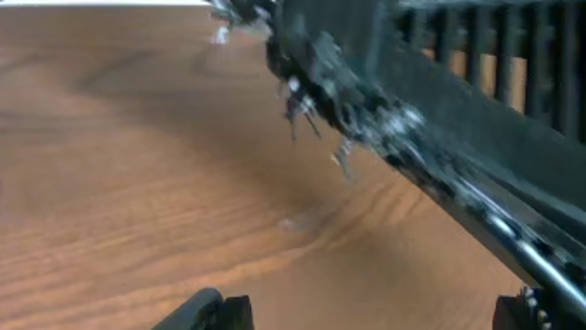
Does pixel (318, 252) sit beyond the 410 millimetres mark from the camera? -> yes
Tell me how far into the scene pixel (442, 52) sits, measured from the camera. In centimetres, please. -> approx. 8.2 centimetres
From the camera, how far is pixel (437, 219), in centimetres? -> approx. 76.0 centimetres
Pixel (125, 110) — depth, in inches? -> approx. 24.2 inches
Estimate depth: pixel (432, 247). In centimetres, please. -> approx. 73.4 centimetres
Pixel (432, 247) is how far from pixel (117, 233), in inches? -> approx. 15.4 inches
